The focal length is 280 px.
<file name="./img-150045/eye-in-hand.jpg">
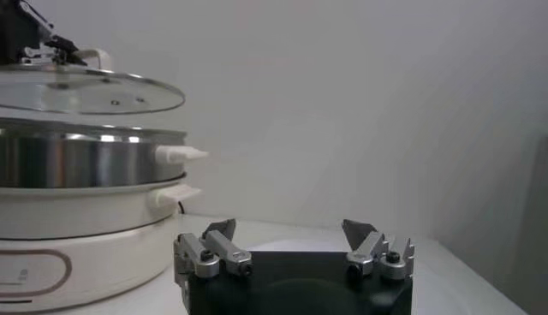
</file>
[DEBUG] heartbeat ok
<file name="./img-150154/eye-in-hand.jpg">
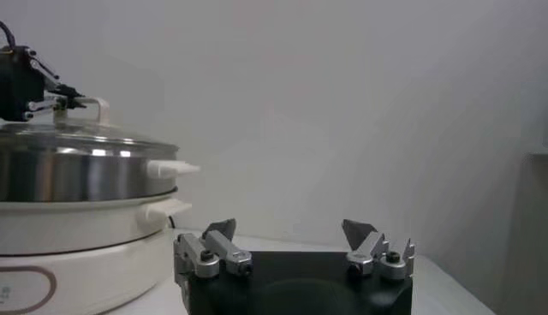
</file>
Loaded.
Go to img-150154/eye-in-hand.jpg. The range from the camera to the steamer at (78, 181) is 323 mm.
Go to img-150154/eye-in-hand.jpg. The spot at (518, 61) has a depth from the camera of 671 mm.
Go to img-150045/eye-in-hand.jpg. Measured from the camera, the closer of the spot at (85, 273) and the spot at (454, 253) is the spot at (85, 273).
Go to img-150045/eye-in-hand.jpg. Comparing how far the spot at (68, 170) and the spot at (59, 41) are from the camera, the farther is the spot at (59, 41).
